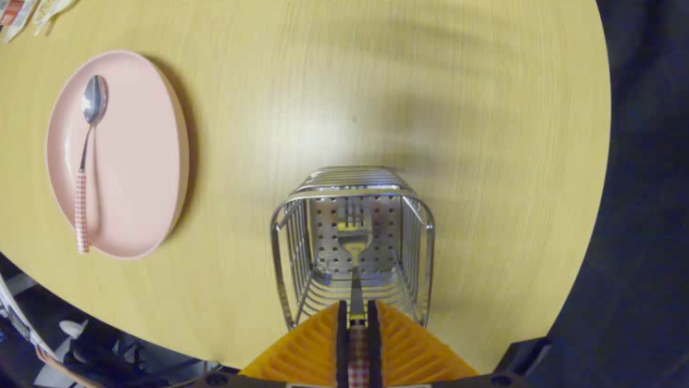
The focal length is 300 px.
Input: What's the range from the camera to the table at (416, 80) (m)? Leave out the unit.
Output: 0.212
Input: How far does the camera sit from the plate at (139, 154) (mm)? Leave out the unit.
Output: 226
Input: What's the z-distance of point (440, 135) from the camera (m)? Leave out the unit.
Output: 0.221
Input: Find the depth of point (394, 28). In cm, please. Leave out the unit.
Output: 20.2
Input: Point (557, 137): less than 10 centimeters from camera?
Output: No.
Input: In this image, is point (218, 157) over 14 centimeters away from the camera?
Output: Yes.
